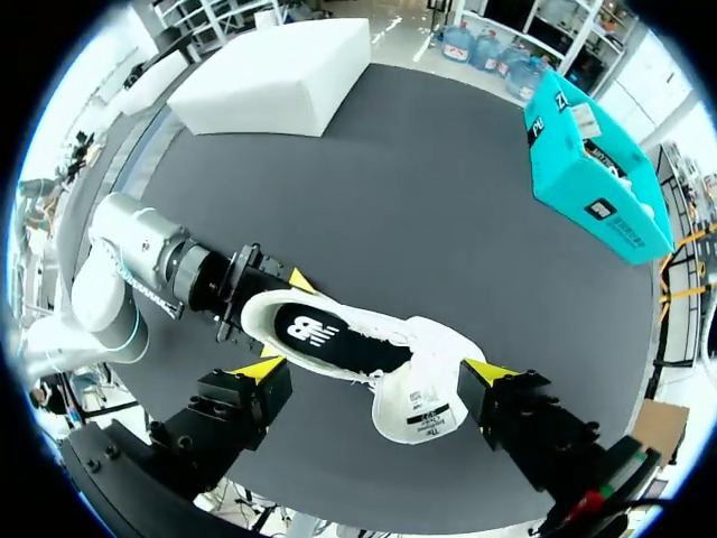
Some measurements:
The photo places the surface at (389, 215) at a depth of 13.2 inches.
Measured from the camera, the shoe at (360, 360) is 10.5 inches away.
The offset in depth of the surface at (403, 205) relative to the surface at (250, 265) is 3.2 inches.
The distance from the camera to the surface at (430, 117) exceeds that to the dark insole at (325, 336) by 4.1 inches.
The photo places the surface at (286, 417) at a depth of 11.2 inches.
The surface at (234, 294) and the dark insole at (325, 336) are 4.9 inches apart.
